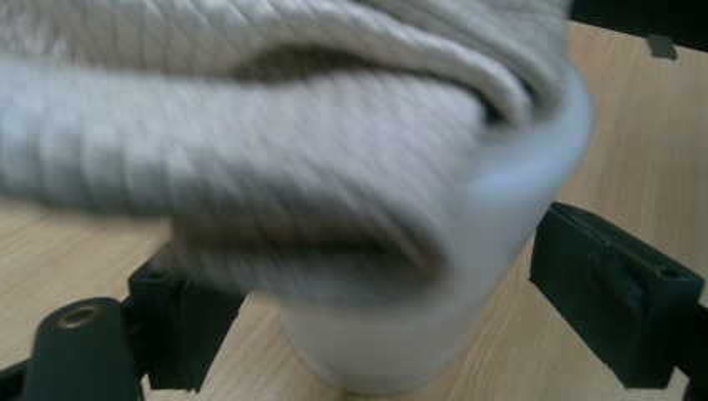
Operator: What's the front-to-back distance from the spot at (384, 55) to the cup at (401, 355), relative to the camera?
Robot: 48 mm.
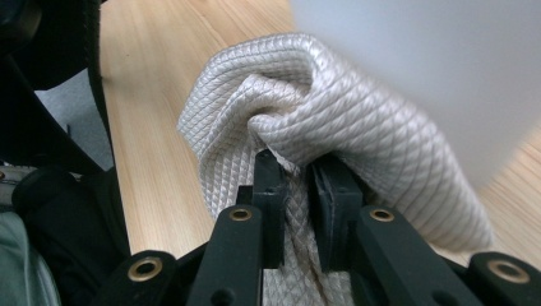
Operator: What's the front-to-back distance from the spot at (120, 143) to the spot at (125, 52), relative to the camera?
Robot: 69 mm.
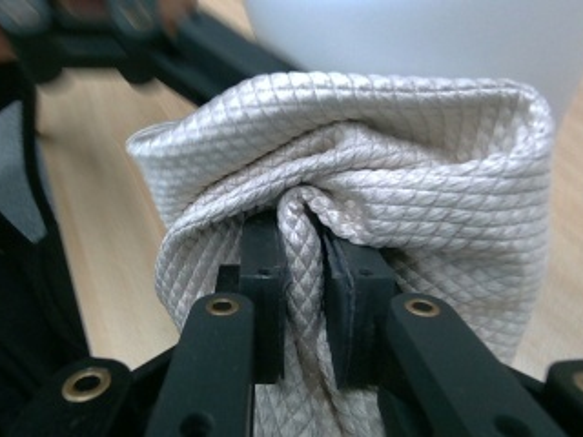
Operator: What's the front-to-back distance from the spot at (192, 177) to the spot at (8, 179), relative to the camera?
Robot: 1270 mm.
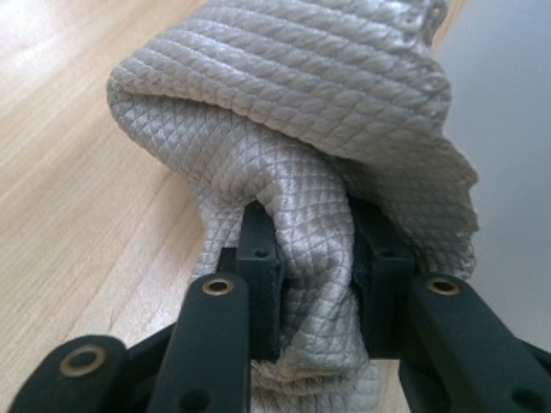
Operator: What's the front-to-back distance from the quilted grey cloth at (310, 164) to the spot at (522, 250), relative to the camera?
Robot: 75 mm.
